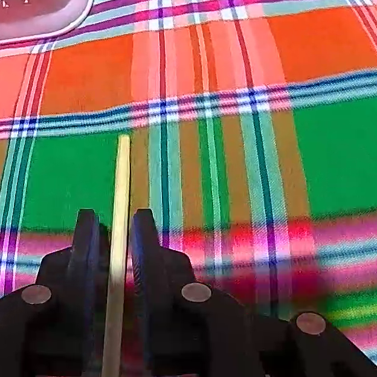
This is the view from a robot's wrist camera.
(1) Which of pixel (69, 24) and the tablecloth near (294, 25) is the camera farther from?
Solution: pixel (69, 24)
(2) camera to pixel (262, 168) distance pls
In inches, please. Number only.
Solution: 5.2
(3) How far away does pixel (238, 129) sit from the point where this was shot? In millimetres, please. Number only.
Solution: 140
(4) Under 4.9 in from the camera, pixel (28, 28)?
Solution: no
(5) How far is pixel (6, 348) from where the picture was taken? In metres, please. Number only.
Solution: 0.062
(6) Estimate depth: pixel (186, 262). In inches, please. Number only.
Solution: 4.0
